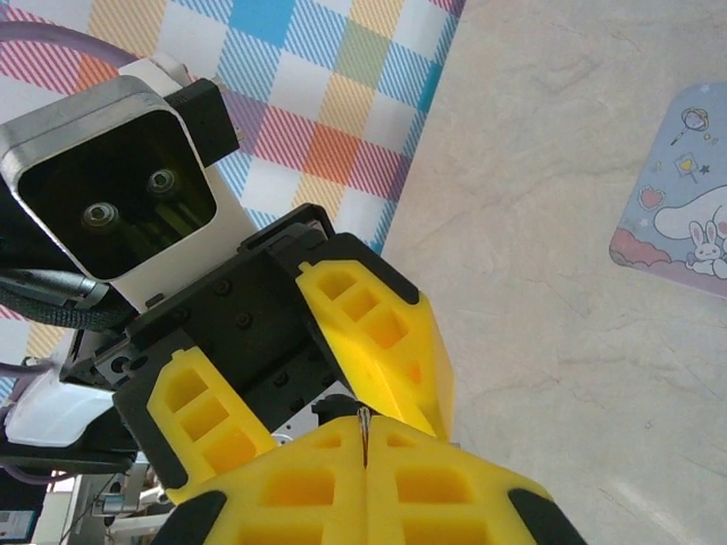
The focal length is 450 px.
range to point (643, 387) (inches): 14.1
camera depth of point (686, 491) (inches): 12.5
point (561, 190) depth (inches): 18.6
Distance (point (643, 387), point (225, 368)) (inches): 13.6
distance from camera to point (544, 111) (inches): 20.4
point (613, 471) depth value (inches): 14.3
